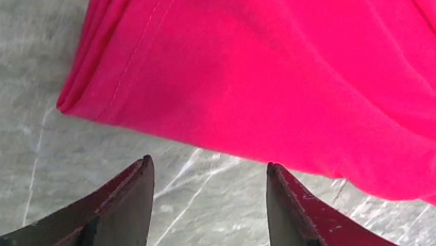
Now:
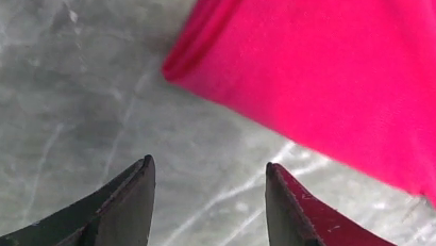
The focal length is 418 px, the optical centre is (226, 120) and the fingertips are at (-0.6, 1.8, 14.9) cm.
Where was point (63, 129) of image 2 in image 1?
out of view
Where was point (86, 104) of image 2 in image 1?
[0, 141]
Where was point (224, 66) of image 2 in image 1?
[111, 95]
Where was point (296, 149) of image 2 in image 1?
[205, 153]
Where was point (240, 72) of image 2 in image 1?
[128, 98]
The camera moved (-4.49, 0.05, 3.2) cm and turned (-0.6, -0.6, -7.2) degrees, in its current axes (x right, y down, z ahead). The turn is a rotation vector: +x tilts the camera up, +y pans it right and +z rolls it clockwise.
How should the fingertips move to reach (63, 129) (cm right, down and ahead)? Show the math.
Same point in image 1: out of view, so can't triangulate
Depth ≈ 14.1 cm
Right of the camera = (x − centre x) × depth / focal length = (63 − 226) × 14.1 / 418 = -5.5 cm
Down from the camera = (y − centre y) × depth / focal length = (129 − 120) × 14.1 / 418 = 0.3 cm
From the fingertips = (right, down, depth) − fingertips = (-5.5, 0.3, 14.1) − (-0.6, 1.8, 14.9) = (-4.9, -1.5, -0.8) cm
Between the fingers? maybe
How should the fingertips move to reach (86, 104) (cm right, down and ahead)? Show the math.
Same point in image 1: (0, 141)
Lens distortion: small
Without the rotation = (0, 141) rotated by (0.6, 0.6, 7.2) degrees = (5, 108)
Parallax in x = 5 − 86 = -81 px
Pixels from centre = 5 − 226 = -221 px
Depth = (focal length × move right − pixels from centre × move ahead) / parallax = (418 × (-4.49) − (-221) × 3.2) / (-81) = (-1876.82 − (-707.2)) / (-81) = -1169.62 / (-81) = 14.4 cm
Right of the camera = (x − centre x) × depth / focal length = (86 − 226) × 14.4 / 418 = -4.8 cm
Down from the camera = (y − centre y) × depth / focal length = (104 − 120) × 14.4 / 418 = -0.6 cm
From the fingertips = (right, down, depth) − fingertips = (-4.8, -0.6, 14.4) − (-0.6, 1.8, 14.9) = (-4.2, -2.4, -0.5) cm
Between the fingers? no
